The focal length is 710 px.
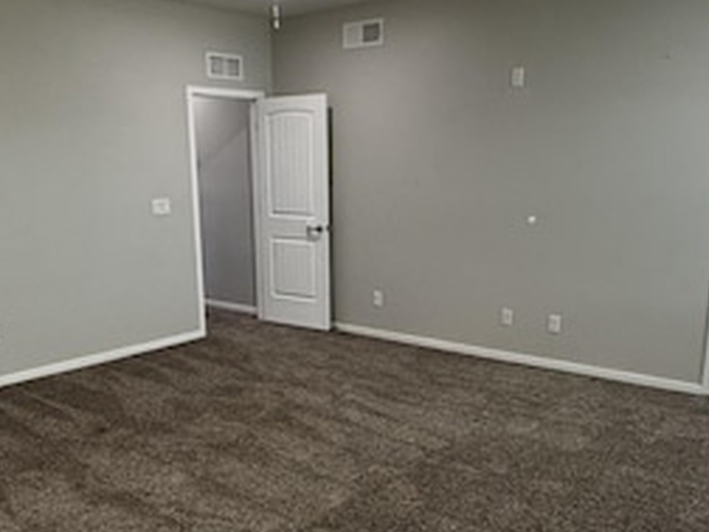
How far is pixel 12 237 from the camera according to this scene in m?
4.87

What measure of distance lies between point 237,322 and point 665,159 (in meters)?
3.95

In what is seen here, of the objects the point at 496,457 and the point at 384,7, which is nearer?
the point at 496,457

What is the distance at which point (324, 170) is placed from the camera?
20.9ft

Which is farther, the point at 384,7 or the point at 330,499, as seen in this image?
the point at 384,7

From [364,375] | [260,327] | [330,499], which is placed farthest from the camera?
[260,327]

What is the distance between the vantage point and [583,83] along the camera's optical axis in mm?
5021

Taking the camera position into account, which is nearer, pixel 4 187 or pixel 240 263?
pixel 4 187

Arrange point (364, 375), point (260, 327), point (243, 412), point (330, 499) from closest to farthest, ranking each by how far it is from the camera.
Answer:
point (330, 499) → point (243, 412) → point (364, 375) → point (260, 327)

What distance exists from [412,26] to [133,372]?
342 centimetres

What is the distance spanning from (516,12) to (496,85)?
0.50 m

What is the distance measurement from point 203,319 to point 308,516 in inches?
140

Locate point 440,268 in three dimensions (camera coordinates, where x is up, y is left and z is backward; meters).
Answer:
(-0.05, -0.69, -5.87)

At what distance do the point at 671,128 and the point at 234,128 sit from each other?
4004mm

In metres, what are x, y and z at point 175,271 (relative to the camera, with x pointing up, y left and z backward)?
(-0.07, 1.52, -5.95)

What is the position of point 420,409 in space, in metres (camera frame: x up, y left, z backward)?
(-0.92, -0.40, -4.39)

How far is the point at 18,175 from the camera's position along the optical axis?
487 cm

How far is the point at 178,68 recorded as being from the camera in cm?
584

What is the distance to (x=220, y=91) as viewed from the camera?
6263 millimetres

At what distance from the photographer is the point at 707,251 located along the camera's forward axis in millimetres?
4644

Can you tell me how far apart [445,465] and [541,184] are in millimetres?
2498

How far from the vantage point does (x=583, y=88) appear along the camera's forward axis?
5.02 metres

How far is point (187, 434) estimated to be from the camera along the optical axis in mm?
3945
